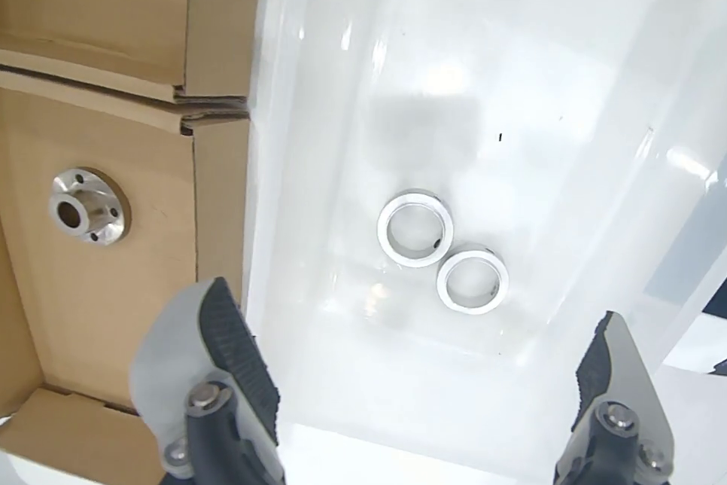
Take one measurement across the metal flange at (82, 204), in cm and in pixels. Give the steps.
True size ≈ 4.9 cm
Endpoints: (50, 198), (129, 214)
Apparent size = √((129 − 50)² + (214 − 198)²) = 81 px
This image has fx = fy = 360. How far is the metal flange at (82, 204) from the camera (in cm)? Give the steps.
Distance = focal length × true size / apparent size = 360 × 4.9 / 81 = 21.8 cm
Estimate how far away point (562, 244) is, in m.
0.243
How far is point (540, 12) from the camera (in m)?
0.183
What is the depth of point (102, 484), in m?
0.295
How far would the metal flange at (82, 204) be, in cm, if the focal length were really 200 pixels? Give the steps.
Distance = focal length × true size / apparent size = 200 × 4.9 / 81 = 12.1 cm
